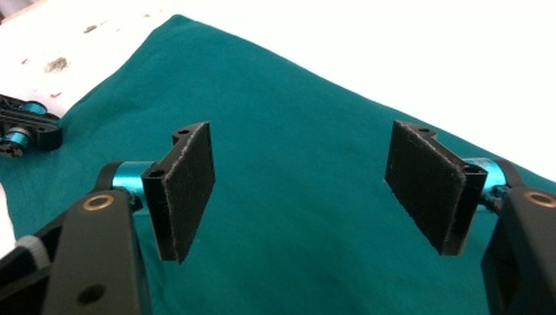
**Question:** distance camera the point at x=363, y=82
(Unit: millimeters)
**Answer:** The camera is 222 millimeters from the point at x=363, y=82.

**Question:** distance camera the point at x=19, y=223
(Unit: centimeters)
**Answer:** That's 19.1 centimeters.

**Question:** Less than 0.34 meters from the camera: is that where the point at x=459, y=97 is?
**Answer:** Yes

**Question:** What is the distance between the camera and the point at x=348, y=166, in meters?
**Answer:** Roughly 0.179 meters.

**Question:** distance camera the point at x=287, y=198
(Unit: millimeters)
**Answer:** The point at x=287, y=198 sits about 171 millimeters away.

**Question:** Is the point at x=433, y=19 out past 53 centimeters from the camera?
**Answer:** No

